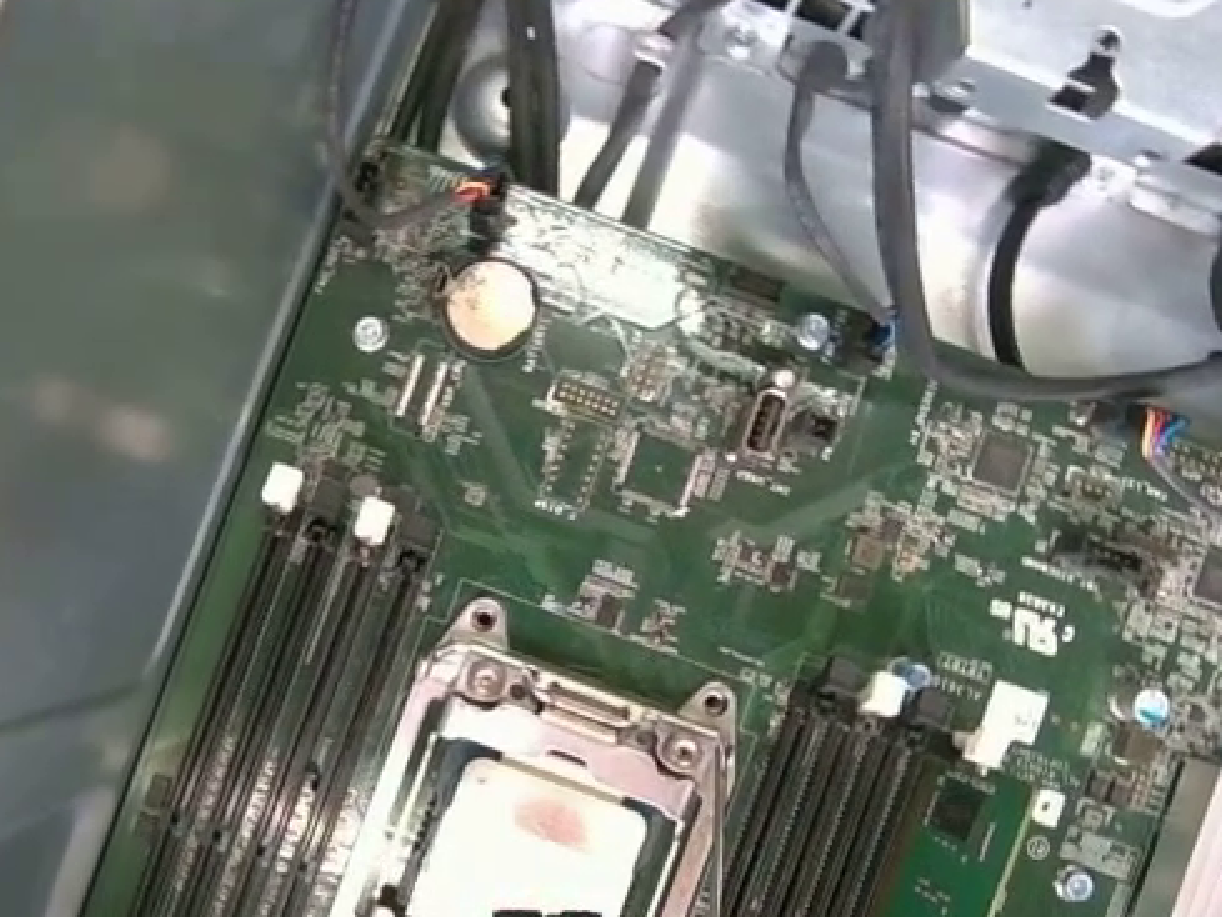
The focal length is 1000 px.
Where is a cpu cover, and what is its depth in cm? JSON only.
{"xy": [571, 708], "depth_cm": 21.9}
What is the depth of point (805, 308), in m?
0.23
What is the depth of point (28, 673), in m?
0.15
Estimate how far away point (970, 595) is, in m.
0.23
